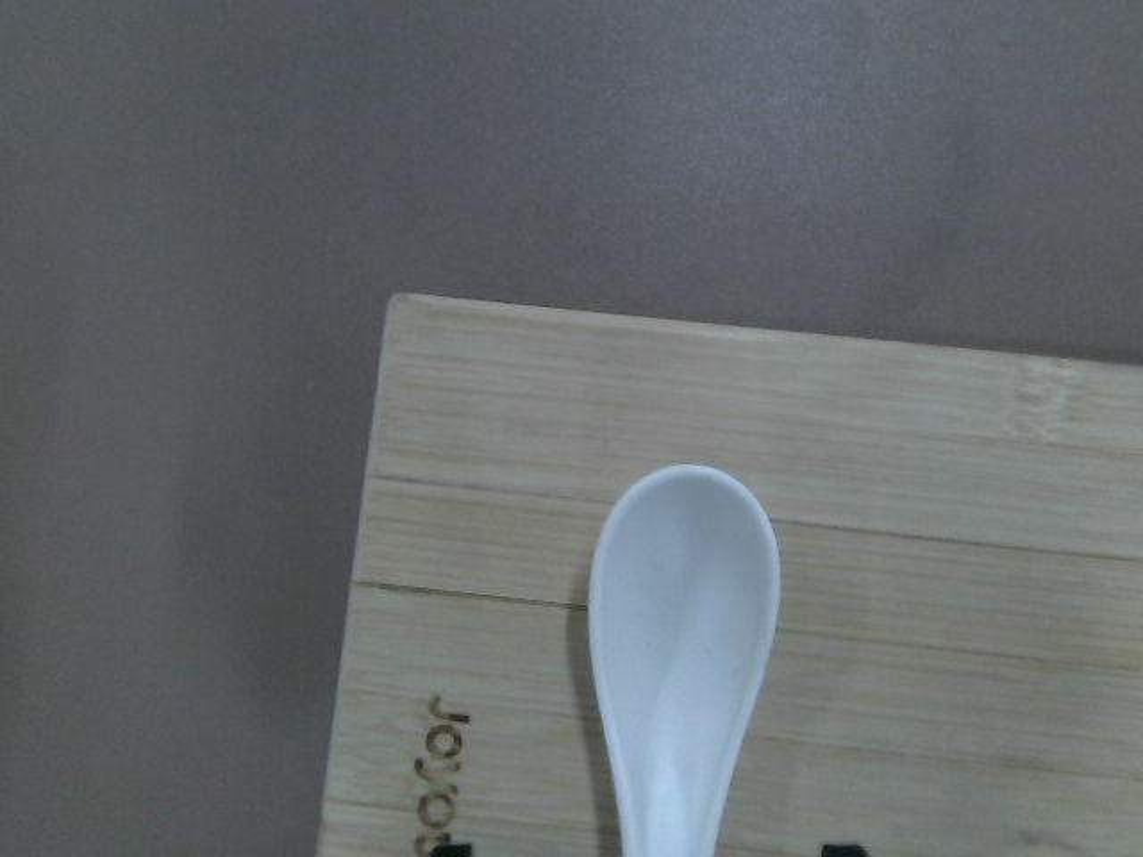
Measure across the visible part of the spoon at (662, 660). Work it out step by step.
Actual size ≈ 3.4 cm
Edge pixels: (592, 660), (767, 660)
Size in pixels = 767 - 592 = 175 px
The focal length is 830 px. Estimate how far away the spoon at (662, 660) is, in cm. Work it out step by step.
Distance = focal length * actual size / size in pixels = 830 * 3.4 / 175 = 16.1 cm
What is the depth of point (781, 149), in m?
0.198
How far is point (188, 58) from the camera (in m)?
0.201
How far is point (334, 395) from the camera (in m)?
0.194
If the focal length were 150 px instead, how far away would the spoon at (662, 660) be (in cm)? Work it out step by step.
Distance = focal length * actual size / size in pixels = 150 * 3.4 / 175 = 2.9 cm
